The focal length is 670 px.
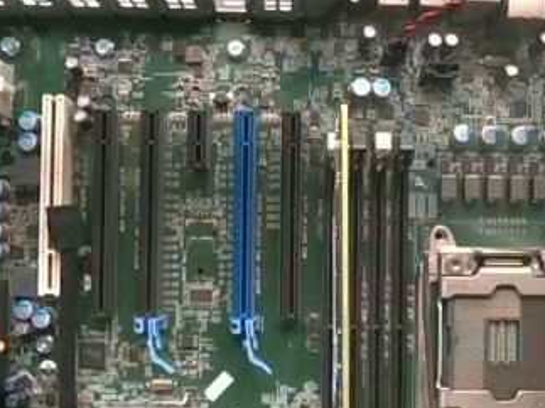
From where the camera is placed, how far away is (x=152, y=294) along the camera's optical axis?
28.9 cm

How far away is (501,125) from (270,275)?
0.12m

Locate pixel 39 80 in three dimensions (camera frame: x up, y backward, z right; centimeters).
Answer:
(5.5, -30.3, -10.3)

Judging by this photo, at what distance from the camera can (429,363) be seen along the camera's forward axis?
287mm

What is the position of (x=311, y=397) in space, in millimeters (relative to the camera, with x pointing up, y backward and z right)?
(-86, -292, 17)

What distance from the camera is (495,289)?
11.42 inches

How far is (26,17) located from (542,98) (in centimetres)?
23.6

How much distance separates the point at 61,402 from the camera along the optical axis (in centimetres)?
28.8

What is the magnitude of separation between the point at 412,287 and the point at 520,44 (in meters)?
0.12

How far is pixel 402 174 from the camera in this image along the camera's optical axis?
0.964 feet

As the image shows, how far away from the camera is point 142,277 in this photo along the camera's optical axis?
290 mm

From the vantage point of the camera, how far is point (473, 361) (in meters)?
0.29

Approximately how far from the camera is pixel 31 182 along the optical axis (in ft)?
0.97

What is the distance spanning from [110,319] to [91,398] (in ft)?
0.12
